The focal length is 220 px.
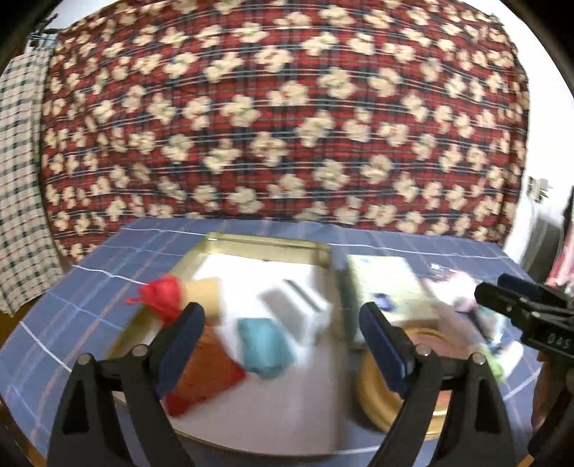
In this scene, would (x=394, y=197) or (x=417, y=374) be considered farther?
(x=394, y=197)

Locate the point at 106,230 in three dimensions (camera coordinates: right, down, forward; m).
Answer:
(-0.572, -0.051, 0.549)

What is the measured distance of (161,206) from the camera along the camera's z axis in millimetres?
523

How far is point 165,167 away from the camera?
0.446m

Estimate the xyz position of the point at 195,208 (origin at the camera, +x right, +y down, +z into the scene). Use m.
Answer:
(-0.214, -0.094, 0.517)

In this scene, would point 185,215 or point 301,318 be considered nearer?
point 301,318

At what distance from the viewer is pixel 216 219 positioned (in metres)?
0.522

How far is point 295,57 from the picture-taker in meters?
0.323

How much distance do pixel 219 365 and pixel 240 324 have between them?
0.069 metres

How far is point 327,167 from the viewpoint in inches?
17.53

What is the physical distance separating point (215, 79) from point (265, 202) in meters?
0.304

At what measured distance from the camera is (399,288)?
0.738ft

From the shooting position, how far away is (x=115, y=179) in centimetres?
48.3

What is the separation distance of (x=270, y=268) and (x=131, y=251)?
286mm

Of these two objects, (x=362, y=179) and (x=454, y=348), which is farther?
(x=362, y=179)

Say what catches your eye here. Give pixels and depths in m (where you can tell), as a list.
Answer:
- red tuft (163,295)
- red floral quilt (287,108): 0.378 m
- round gold tin (380,402): 0.118 m
- gold-rimmed rectangular tin (265,240): 0.344 m
- blue checked tablecloth (89,284)

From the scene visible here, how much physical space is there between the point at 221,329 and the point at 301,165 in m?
0.360

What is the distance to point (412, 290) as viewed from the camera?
22.1 cm
